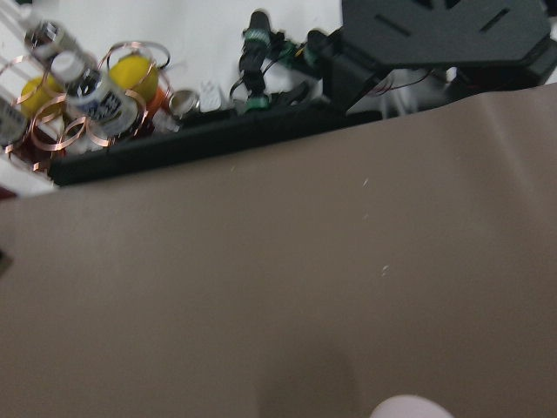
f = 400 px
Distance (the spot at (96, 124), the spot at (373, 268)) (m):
0.378
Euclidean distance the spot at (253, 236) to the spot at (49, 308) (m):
0.252
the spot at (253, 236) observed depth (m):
0.458
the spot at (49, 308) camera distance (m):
0.468
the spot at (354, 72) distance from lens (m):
0.485
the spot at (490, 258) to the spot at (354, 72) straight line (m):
0.258
